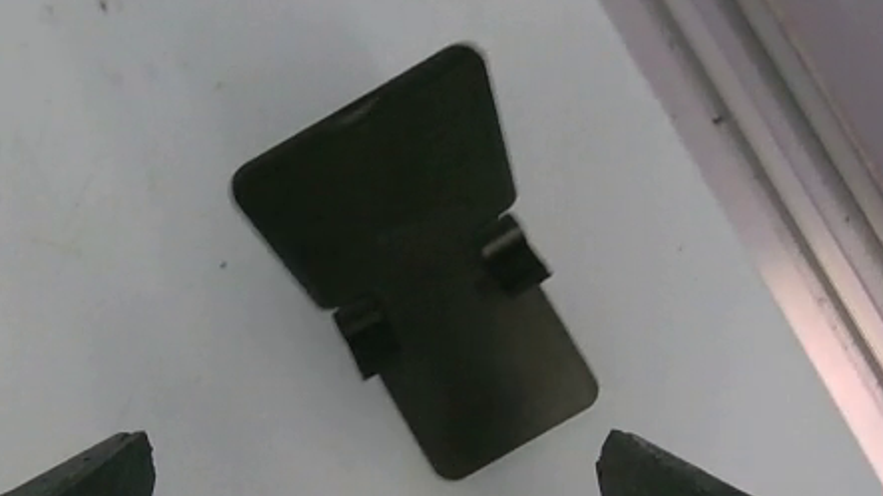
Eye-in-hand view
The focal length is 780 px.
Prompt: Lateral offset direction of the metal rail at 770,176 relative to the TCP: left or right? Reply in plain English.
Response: From what I can see, right.

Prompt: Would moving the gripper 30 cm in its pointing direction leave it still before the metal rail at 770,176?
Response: No

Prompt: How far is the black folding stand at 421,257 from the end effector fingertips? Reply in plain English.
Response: My estimate: 9.7 cm.

